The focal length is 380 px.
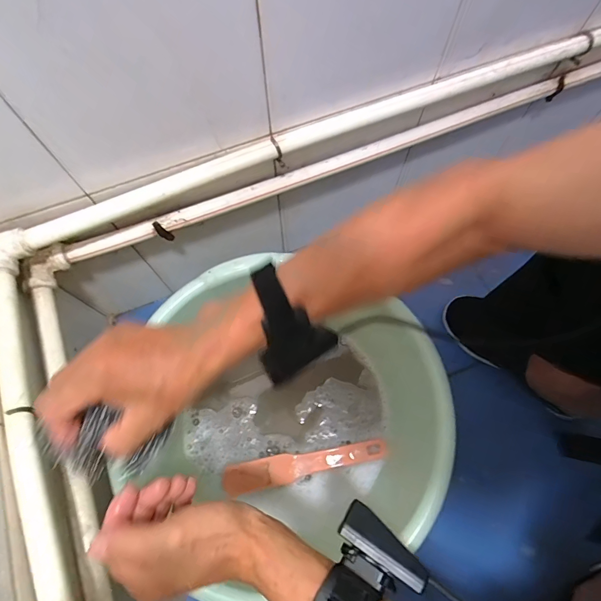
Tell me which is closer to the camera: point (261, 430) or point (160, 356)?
point (160, 356)

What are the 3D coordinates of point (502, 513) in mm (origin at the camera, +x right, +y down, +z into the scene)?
(284, 300, 529)

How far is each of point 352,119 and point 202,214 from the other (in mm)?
201

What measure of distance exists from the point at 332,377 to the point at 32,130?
0.450m

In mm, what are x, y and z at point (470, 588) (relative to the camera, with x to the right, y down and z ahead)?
(229, 388, 506)

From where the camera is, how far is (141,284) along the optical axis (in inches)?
22.34

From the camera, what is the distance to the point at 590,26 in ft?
1.471

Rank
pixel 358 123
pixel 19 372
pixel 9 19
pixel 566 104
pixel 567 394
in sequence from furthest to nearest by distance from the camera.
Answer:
pixel 566 104 → pixel 567 394 → pixel 358 123 → pixel 19 372 → pixel 9 19

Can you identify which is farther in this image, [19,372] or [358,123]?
[358,123]

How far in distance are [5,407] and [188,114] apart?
0.297 metres

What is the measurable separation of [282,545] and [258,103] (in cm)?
38.4

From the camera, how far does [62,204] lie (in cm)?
38.3

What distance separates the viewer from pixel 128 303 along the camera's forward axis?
610 millimetres

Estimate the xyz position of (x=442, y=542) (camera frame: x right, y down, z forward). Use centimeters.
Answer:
(20.0, 34.1, 52.9)

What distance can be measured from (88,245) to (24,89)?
17.5 cm

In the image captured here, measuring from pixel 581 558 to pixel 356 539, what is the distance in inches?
16.47

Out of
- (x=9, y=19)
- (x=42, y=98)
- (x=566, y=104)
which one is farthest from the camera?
(x=566, y=104)

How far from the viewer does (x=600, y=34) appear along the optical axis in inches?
17.47

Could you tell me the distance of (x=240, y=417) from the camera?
54.9 cm

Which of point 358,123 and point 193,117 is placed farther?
point 358,123

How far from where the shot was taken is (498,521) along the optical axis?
0.527 meters

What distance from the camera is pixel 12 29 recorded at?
0.240 meters

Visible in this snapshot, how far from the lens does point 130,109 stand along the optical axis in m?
0.318
